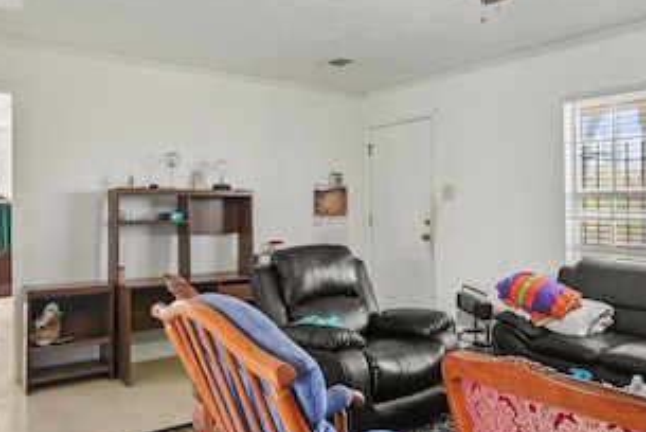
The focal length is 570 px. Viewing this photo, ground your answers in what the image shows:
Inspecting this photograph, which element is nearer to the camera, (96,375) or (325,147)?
(96,375)

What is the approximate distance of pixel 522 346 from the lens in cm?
351

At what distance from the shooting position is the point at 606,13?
360 cm

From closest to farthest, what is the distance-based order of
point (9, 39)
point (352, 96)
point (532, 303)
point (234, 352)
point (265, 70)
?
point (234, 352) → point (532, 303) → point (9, 39) → point (265, 70) → point (352, 96)

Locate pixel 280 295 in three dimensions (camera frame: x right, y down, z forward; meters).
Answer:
(-0.25, 0.49, 3.63)

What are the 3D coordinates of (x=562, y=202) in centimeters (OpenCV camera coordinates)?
(184, -11, 424)

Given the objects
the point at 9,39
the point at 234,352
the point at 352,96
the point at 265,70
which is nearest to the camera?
the point at 234,352

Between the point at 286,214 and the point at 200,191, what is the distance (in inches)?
45.2

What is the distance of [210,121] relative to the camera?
526cm

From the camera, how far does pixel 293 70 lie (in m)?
5.22

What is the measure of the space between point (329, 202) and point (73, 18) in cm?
299

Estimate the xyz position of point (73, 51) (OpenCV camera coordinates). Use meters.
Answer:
(-1.93, -1.29, 4.59)

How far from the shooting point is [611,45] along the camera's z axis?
3.94 metres

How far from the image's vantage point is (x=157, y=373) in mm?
4487

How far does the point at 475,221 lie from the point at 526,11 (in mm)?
1907

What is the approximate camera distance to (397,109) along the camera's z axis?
19.0 feet

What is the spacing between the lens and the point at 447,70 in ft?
16.8

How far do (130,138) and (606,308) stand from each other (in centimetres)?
384

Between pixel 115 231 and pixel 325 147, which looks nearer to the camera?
pixel 115 231

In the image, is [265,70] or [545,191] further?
[265,70]

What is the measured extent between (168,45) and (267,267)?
198 centimetres

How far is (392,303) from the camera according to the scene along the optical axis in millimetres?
5839

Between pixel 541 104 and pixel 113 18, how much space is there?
318 centimetres
